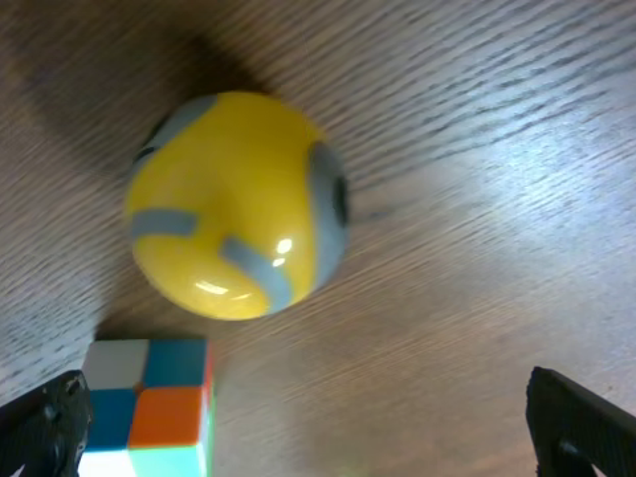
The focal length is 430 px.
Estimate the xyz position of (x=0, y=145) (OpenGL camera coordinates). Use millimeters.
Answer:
(-96, 28, -125)

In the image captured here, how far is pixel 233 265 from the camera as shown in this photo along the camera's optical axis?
0.295 feet

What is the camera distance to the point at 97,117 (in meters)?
0.124

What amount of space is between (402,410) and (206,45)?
0.690 feet

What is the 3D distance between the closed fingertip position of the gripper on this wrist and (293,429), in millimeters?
164

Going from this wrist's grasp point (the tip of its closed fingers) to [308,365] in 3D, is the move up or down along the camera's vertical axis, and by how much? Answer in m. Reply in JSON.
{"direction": "down", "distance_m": 0.027}

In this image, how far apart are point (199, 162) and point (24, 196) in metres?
0.087

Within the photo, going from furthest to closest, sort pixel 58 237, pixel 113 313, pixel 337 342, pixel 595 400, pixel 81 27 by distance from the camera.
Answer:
pixel 337 342
pixel 113 313
pixel 58 237
pixel 81 27
pixel 595 400

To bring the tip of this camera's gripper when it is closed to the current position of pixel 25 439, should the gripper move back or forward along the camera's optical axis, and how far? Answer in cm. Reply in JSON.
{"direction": "back", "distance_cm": 2.3}

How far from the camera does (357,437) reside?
0.256 meters

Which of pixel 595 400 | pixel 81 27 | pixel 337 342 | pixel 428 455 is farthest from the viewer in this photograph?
pixel 428 455

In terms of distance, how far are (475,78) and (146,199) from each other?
0.336 ft

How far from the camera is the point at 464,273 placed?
183mm

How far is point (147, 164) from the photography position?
9.3 centimetres

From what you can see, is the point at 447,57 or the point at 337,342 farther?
the point at 337,342

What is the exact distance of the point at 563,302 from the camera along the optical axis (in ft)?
0.667

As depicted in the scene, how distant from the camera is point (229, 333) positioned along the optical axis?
0.187 meters

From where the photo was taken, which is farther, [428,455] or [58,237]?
[428,455]

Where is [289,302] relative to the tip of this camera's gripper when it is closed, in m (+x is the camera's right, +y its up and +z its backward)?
(-0.002, 0.019, -0.009)

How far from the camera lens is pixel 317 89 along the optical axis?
0.128 metres

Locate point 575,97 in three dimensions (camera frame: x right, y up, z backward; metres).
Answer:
(0.082, 0.045, -0.140)

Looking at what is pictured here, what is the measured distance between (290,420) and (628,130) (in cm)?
20.2

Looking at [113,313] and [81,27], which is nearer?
[81,27]

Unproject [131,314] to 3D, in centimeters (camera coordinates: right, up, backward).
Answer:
(-7.7, -3.1, -17.3)

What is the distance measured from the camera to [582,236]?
0.178 m

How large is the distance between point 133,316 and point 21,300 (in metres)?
0.042
